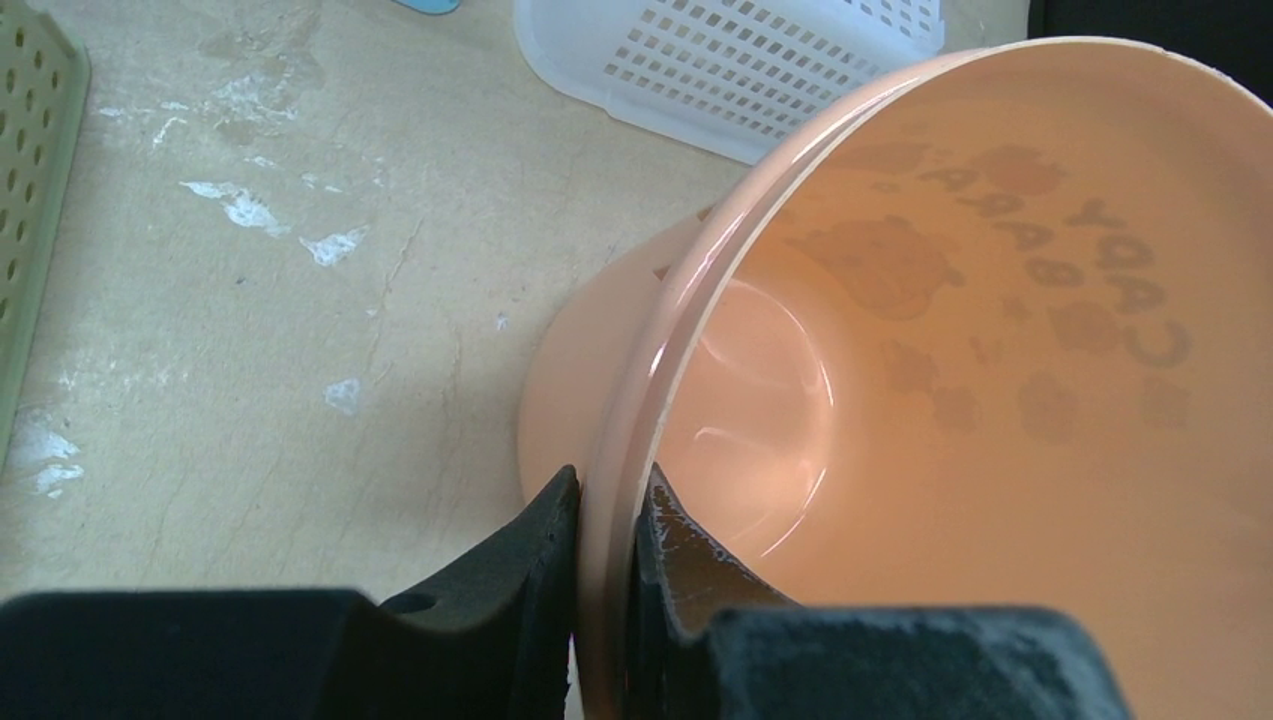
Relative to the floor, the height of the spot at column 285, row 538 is 0 inches.
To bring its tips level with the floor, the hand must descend 8 inches.
